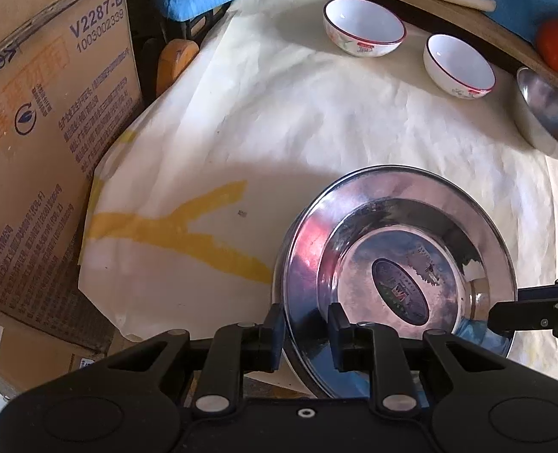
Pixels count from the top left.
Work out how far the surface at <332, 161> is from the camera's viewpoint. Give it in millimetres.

247 mm or so.

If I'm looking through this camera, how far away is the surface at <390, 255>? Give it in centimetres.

18.0 cm from the camera.

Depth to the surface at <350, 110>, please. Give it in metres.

The surface at <350, 110> sits about 0.268 m away.

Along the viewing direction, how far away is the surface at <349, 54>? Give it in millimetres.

299 mm from the camera.

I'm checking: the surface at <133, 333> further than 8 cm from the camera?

Yes.

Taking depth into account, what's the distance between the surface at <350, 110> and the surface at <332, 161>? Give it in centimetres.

roughly 6.1 cm

